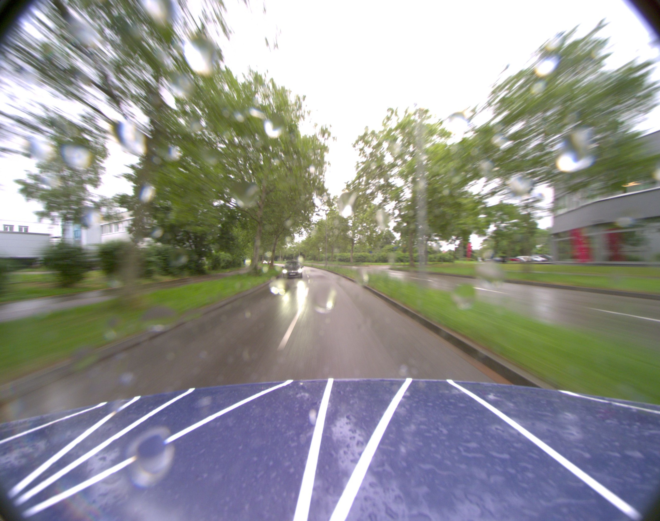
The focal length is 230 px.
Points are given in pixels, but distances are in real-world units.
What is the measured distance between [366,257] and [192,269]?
190ft

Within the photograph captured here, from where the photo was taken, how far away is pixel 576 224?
65.0ft

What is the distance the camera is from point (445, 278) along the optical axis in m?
18.3

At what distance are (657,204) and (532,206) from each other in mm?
8207

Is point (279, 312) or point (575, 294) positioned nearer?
point (279, 312)

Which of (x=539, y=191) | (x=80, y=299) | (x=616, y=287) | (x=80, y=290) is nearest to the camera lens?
(x=616, y=287)

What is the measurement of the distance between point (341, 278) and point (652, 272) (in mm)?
19298

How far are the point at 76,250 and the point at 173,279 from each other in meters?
7.60

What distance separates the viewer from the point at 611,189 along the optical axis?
13003 millimetres

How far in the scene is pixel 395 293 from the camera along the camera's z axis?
8.55 m

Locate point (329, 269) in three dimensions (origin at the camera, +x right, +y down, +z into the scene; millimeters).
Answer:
(-207, 898, 31779)

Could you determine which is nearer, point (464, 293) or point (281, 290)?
point (464, 293)

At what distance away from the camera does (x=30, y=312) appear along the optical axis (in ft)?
25.4

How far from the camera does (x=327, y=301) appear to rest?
9425 millimetres

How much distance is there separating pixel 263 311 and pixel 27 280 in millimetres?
13634

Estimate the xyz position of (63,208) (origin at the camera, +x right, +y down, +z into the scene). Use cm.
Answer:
(-2521, -510, 2177)

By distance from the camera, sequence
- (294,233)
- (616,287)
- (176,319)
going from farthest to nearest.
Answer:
1. (294,233)
2. (616,287)
3. (176,319)

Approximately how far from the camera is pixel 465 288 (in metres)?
12.6

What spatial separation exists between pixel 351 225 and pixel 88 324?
173 feet

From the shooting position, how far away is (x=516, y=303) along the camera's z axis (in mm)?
8175

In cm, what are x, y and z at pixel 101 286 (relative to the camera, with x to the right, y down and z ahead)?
(-1288, 131, 1303)

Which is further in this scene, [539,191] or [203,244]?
[203,244]

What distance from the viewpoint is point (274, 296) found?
37.6 feet
